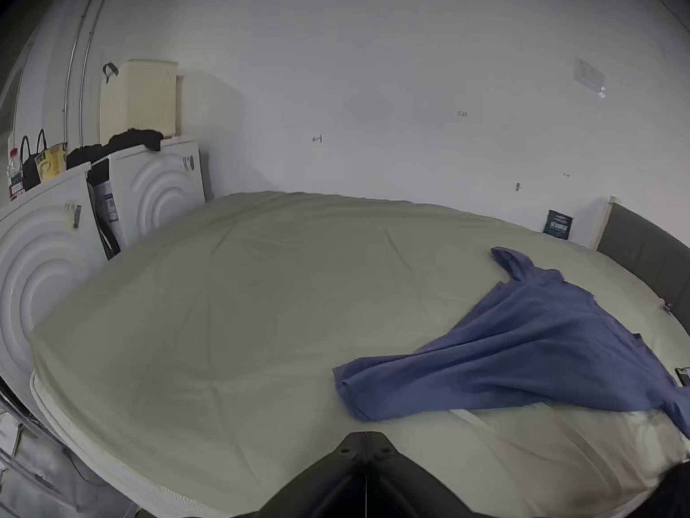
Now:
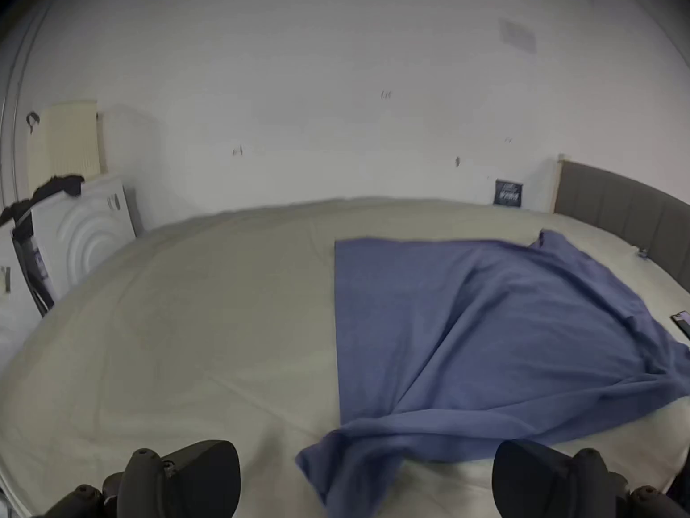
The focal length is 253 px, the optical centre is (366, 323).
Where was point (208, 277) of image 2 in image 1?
[303, 256]
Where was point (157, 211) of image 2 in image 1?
[228, 180]
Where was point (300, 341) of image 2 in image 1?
[395, 326]
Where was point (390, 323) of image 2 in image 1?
[459, 325]
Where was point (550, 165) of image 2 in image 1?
[601, 205]
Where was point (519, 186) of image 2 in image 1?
[569, 220]
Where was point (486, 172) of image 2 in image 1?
[541, 201]
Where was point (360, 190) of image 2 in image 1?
[425, 197]
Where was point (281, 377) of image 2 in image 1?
[385, 349]
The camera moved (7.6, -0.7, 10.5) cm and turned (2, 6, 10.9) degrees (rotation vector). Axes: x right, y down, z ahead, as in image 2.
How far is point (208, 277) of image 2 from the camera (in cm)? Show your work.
Match in image 1: (303, 256)
Lens distortion: too large to triangulate
Depth by eye ≈ 39.6 cm
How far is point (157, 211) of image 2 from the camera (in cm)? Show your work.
Match in image 1: (228, 180)
Lens distortion: too large to triangulate
Depth by eye ≈ 90.9 cm
